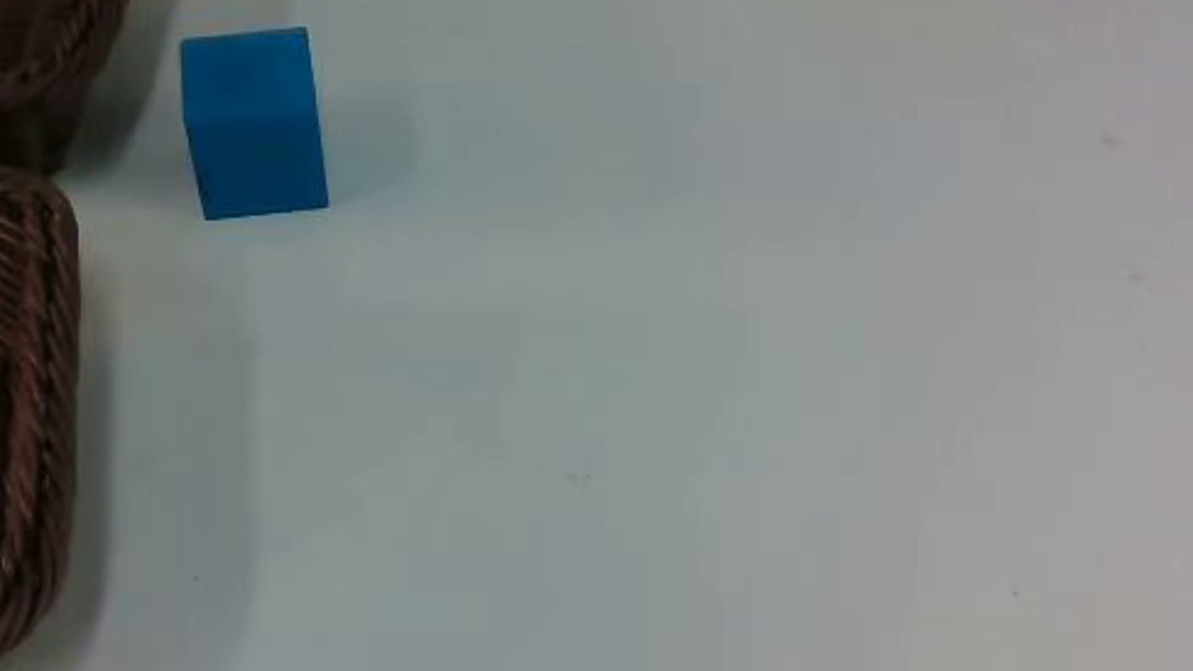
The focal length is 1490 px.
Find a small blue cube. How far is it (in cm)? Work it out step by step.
Pixel: (248, 84)
Opposite edges: (242, 35), (262, 213)
Size in pixels = sqrt((262 - 242)^2 + (213 - 35)^2) = 179 px
Actual size ≈ 6.6 cm
Distance from the camera = focal length * actual size / size in pixels = 1490 * 6.6 / 179 = 54.9 cm
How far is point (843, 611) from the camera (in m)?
0.448
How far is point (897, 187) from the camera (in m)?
0.568
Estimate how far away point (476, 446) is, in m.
0.496
